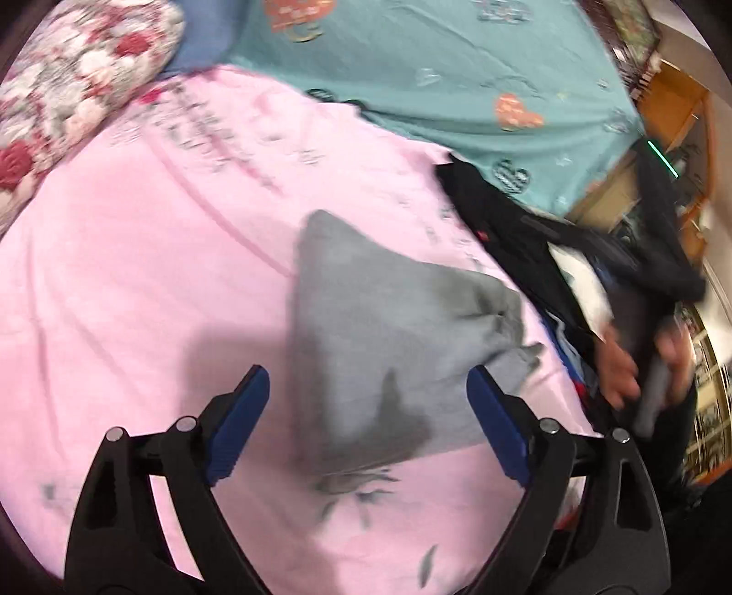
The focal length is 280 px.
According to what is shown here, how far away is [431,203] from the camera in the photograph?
0.508m

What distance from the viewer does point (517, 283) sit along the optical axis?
0.531m

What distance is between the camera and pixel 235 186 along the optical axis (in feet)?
0.974

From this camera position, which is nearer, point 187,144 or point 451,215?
point 187,144

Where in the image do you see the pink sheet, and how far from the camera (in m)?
[137,274], 0.185 m

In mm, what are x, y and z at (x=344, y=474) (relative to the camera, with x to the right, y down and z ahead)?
(-16, 136, 176)

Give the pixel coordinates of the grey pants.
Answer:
[389,330]

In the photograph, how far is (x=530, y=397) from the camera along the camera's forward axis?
0.344m

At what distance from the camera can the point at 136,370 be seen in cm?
14.8

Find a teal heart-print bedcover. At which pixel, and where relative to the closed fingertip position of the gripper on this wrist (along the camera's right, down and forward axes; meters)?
(457, 68), offset (0.211, -0.544, 0.340)

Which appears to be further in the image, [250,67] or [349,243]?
[250,67]

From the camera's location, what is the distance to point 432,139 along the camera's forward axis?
0.621 meters

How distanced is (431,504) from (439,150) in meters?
0.668

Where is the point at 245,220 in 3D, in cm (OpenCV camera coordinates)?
(-13.0, -7.7, 27.9)

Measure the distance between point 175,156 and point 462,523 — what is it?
51.4 centimetres

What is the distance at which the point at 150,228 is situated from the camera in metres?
0.213

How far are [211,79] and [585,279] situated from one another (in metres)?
0.998

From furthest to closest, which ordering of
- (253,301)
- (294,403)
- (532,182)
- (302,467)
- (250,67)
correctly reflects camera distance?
(532,182), (250,67), (253,301), (294,403), (302,467)

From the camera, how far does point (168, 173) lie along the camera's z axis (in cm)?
25.4

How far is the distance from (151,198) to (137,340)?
0.537 ft
